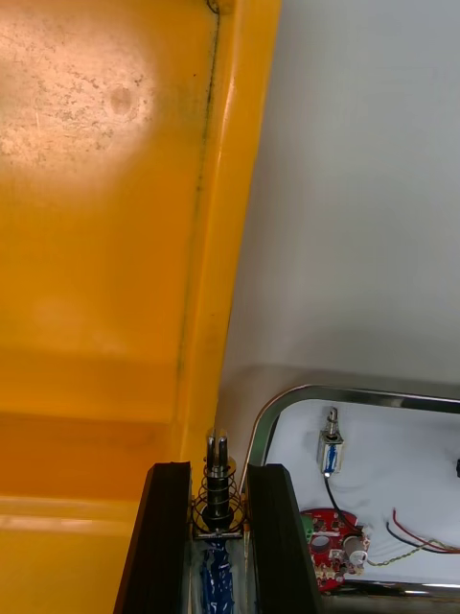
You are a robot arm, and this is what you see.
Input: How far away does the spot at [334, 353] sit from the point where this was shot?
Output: Approx. 0.27 m
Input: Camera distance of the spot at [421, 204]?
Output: Approx. 0.24 m
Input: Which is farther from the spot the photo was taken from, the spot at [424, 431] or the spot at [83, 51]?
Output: The spot at [424, 431]
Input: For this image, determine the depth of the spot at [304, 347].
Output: Approx. 0.27 m
